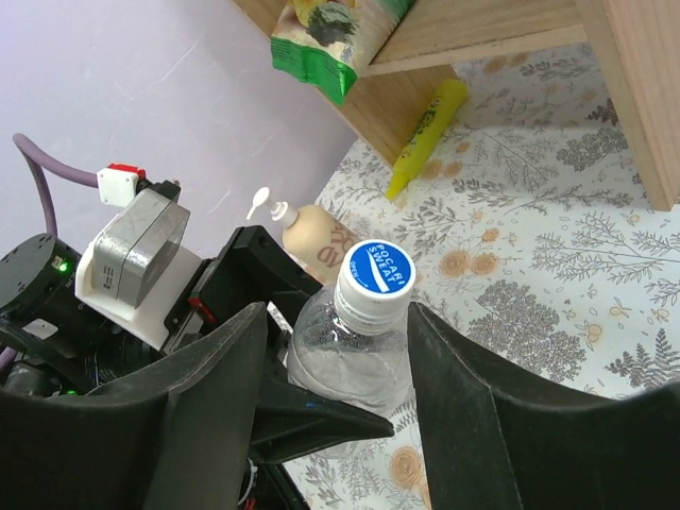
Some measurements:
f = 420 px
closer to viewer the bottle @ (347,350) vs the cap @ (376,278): the cap
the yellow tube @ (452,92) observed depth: 0.639 metres
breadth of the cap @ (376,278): 0.030 metres
